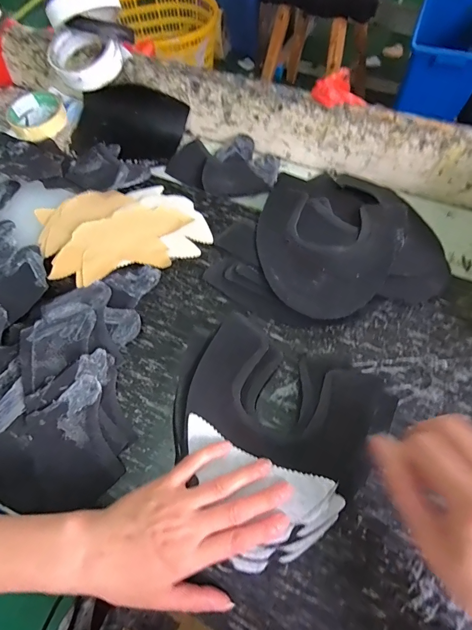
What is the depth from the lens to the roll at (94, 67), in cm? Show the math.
Edge pixels: (47, 50), (121, 70)
Real span parallel to the image plane ~ 10.7 cm
Span in the image = sqrt((121 - 47)**2 + (70 - 50)**2) = 77 px
Focal length ~ 350 px
Distance from the camera = focal length * real span / span in the image = 350 * 10.7 / 77 = 48.6 cm
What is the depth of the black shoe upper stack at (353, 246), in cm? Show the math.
Edge pixels: (256, 251), (444, 252)
Real span parallel to the image plane ~ 22.5 cm
Span in the image = sqrt((444 - 256)**2 + (252 - 251)**2) = 188 px
Distance from the camera = focal length * real span / span in the image = 350 * 22.5 / 188 = 41.9 cm
